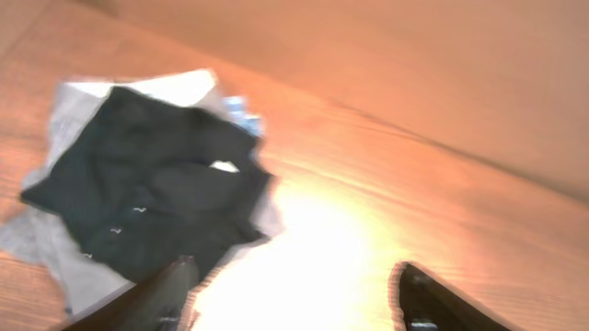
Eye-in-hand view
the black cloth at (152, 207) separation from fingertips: 11.2 inches
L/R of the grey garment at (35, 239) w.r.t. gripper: left
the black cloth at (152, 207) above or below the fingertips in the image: above
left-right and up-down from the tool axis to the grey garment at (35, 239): left by 11.6 inches, down by 5.9 inches
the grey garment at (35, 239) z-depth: 13.2 inches
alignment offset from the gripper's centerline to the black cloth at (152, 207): left by 6.3 inches, down by 4.5 inches
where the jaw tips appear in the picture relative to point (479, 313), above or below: above
